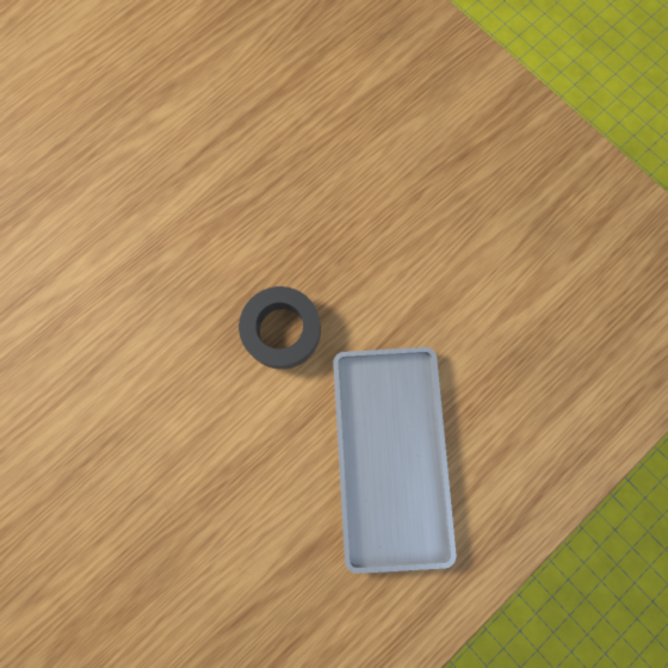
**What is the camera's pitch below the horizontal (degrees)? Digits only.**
79

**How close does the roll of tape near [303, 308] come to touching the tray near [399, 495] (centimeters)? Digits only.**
1.5

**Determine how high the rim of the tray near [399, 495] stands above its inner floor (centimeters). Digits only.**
0.8

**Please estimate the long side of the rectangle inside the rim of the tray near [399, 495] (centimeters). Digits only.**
13.5

